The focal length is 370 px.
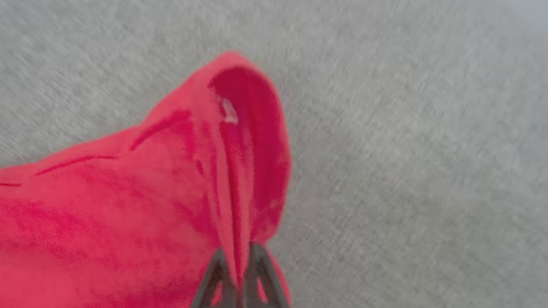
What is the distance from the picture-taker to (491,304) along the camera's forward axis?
151 millimetres

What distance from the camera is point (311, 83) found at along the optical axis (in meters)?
0.157

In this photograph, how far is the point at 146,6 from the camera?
15.1 cm

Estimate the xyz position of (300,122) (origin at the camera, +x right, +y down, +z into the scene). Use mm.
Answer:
(10, -12, 151)

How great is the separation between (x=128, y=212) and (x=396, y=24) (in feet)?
0.445

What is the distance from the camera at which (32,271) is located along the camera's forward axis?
113 millimetres

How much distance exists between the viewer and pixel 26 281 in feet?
0.368

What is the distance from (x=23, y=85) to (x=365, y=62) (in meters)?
0.136

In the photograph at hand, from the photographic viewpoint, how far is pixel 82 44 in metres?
0.142

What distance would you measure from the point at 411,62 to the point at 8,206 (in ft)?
0.542

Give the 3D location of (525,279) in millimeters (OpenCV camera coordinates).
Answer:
(102, 51, 156)

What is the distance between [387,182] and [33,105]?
0.140 metres

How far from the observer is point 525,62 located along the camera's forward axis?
0.179 metres

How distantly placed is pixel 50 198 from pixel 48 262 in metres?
0.022

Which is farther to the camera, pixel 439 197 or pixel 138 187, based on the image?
pixel 439 197

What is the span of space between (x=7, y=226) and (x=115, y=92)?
0.062 m

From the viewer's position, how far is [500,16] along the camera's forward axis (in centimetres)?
18.3

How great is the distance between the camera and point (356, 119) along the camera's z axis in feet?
0.513

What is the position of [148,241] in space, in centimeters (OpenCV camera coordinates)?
(-4.3, 3.0, 12.1)

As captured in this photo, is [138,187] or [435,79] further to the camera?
[435,79]
